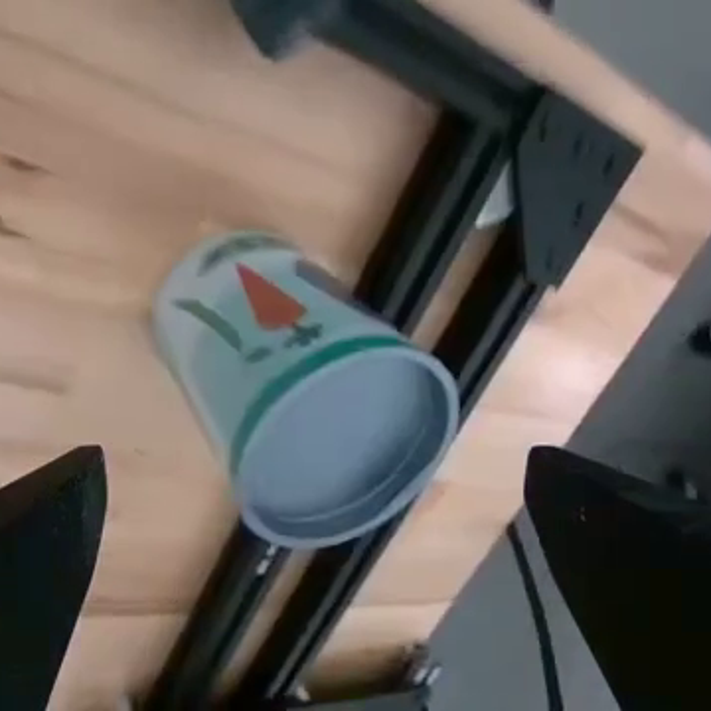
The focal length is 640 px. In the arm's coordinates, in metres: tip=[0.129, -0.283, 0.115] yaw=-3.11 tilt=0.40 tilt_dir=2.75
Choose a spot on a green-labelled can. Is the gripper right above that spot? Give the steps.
Green-labelled can: at (301, 386)
Going straight down, the gripper lands at: (163, 241)
Gap right in the picture ≈ 0.013 m
Gap up in the picture ≈ -0.008 m
Picture right, in the arm's axes = (cos(yaw), sin(yaw)) = (cos(-3.11), sin(-3.11)) = (-1.000, -0.032)
Picture up, in the arm's axes = (-sin(yaw), cos(yaw)) = (0.032, -1.000)
Move = gap right * picture right + gap up * picture up = 0.013 * (-1.000, -0.032) + (-0.008) * (0.032, -1.000) = (-0.013, 0.008) m
Goal = tip + move = (0.129, -0.283) + (-0.013, 0.008) = (0.116, -0.275) m
Distance to move = sqrt((-0.013)^2 + 0.008^2) = 0.015 m
Lined up (within 0.02 m)? 0.015 < 0.02, so yes
